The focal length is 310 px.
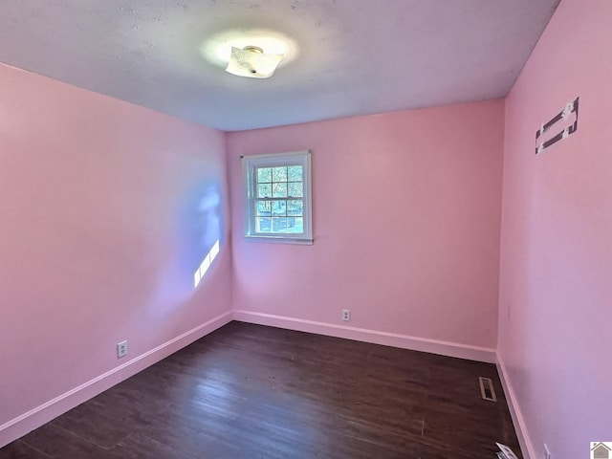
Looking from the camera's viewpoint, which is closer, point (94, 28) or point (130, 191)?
point (94, 28)

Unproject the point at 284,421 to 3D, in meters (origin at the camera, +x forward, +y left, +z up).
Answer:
(2.14, 0.15, -1.32)

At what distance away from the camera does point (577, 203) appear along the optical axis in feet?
3.90

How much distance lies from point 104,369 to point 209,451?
124cm

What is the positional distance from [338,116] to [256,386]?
2.64 m

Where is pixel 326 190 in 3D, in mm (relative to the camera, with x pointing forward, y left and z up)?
(3426, -226, 426)

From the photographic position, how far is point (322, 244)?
3.50m

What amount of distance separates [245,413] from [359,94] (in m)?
2.59

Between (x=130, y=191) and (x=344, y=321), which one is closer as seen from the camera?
(x=130, y=191)

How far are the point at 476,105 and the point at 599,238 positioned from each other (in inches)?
85.4

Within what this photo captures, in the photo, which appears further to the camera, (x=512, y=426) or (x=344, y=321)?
(x=344, y=321)

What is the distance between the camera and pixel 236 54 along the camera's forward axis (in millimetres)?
1663

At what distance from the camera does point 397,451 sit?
1862 mm

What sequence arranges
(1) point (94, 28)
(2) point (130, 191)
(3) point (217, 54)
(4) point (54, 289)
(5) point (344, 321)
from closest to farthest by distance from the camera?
(1) point (94, 28), (3) point (217, 54), (4) point (54, 289), (2) point (130, 191), (5) point (344, 321)

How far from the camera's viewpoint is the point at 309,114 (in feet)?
10.3

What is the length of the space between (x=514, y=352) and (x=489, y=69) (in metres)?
1.94

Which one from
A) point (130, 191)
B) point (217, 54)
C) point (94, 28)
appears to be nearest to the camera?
point (94, 28)

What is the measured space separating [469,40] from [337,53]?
0.73 metres

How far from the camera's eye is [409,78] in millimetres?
2240

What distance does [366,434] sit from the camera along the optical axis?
200 cm

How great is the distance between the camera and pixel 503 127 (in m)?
2.70

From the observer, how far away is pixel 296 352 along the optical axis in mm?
3150

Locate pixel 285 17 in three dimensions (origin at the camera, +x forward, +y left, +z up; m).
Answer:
(1.49, 0.10, 1.01)
